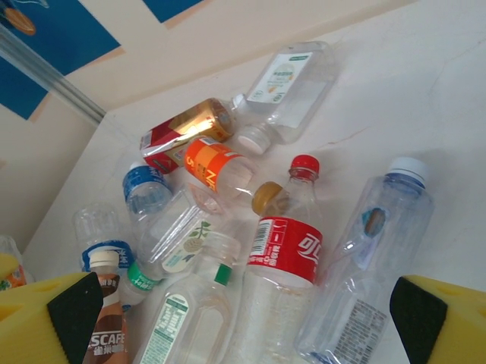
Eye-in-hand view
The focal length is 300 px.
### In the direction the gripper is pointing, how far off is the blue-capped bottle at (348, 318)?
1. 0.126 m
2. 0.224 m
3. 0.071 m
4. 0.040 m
3

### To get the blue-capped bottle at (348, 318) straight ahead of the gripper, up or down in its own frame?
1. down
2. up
1

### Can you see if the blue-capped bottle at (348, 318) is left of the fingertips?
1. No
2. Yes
1

